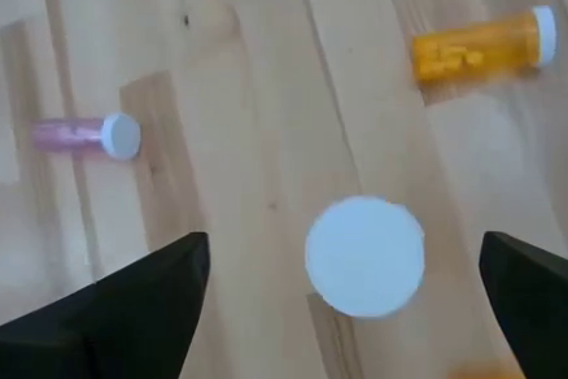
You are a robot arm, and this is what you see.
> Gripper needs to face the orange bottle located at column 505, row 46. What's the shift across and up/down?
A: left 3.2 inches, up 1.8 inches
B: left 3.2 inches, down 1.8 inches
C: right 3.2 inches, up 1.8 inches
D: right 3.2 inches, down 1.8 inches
C
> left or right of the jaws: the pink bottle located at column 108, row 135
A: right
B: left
B
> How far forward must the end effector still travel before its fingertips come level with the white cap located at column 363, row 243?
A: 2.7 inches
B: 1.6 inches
B
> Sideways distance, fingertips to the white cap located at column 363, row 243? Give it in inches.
Right 0.4 inches.
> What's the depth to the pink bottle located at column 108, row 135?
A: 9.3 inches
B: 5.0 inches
A
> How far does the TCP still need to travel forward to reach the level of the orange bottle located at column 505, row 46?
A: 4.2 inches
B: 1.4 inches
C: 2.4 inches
A
